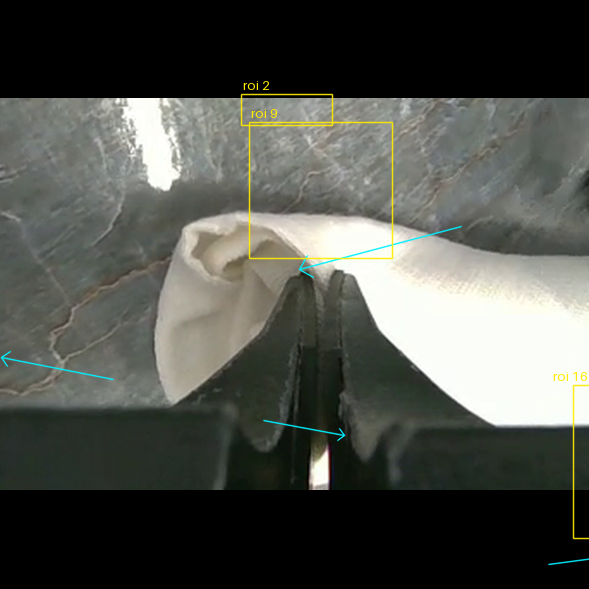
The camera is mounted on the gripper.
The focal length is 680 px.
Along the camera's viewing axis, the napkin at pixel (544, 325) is 19.2 cm out.
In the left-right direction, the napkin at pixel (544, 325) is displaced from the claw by 6.3 cm to the right.
